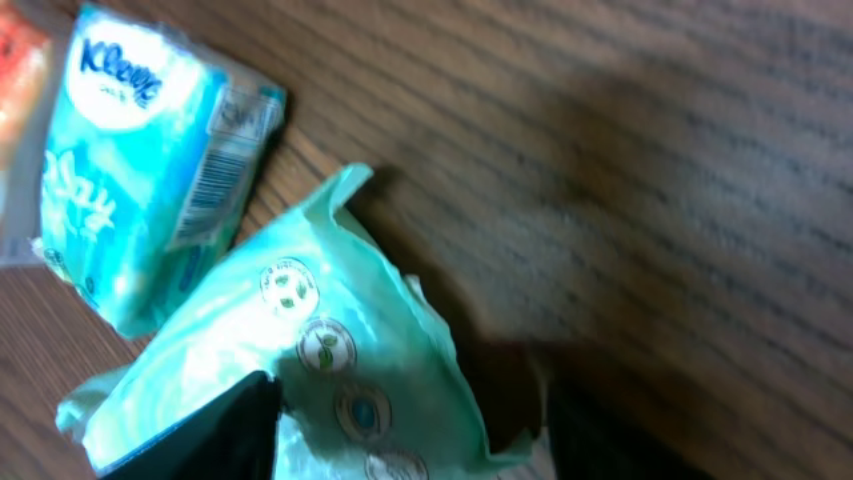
The planar move that aligns the end effector with the teal wipes pack near <167, 115> is 2.3 in to the left and 2.2 in up.
To be level with the teal wipes pack near <167, 115>, the gripper must still advance 1.1 in.
